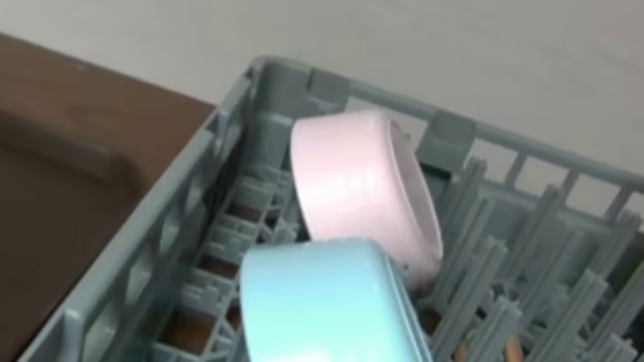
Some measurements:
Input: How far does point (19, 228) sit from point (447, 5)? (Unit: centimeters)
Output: 37.3 centimeters
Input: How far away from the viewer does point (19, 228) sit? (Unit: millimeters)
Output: 372 millimeters
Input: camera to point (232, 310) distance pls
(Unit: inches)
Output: 14.5 inches
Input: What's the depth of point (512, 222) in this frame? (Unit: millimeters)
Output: 507 millimeters
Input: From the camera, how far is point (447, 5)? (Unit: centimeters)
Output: 55.3 centimeters
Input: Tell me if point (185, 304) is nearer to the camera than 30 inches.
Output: Yes
